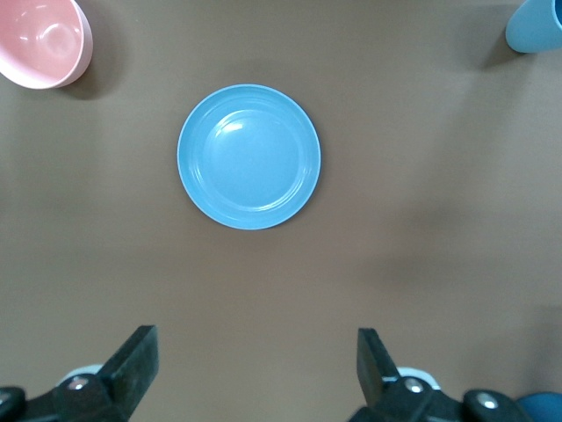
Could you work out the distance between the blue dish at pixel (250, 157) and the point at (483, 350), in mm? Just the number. 467
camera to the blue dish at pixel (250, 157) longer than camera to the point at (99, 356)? No
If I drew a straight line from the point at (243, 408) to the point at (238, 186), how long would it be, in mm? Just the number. 381
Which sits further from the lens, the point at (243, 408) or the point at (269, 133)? point at (243, 408)
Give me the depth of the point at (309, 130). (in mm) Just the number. 464
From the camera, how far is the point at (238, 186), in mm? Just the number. 495
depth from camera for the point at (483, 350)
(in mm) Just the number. 528
